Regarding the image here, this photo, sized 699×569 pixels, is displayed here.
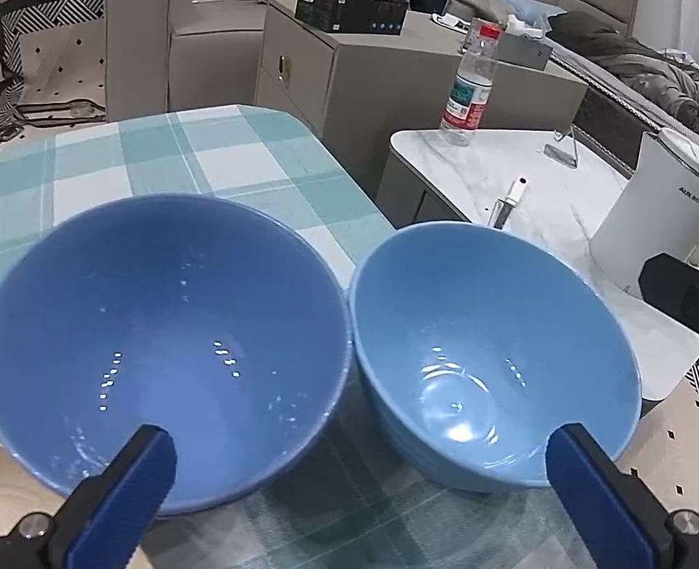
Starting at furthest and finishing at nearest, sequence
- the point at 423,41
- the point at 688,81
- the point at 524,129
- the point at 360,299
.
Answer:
the point at 688,81
the point at 524,129
the point at 423,41
the point at 360,299

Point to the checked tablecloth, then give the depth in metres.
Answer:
[149,156], 0.413 metres

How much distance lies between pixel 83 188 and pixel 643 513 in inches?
17.69

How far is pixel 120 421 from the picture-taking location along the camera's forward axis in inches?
8.13

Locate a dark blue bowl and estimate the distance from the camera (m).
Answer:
(163, 339), 0.242 m

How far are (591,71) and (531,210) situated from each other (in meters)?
1.117

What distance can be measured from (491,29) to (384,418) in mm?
681

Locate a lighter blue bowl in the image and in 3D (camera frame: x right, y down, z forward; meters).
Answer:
(492, 353), at (0.093, 0.045, 0.280)

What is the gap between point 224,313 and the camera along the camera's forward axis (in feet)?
0.807

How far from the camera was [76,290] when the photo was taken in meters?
0.206

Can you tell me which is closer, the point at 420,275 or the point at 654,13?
the point at 420,275

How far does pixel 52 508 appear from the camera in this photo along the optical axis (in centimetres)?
16.5

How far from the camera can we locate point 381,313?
23.9 centimetres

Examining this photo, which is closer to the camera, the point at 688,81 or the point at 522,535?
the point at 522,535

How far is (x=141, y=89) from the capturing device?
1097 millimetres

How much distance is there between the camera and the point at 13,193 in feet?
1.115

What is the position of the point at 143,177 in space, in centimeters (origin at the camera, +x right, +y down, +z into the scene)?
(-19.7, -10.3, 38.7)

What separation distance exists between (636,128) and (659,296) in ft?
4.678

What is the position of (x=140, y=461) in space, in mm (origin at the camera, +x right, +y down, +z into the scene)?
(-48, 40, 88)

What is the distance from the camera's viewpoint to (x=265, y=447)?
0.656 ft
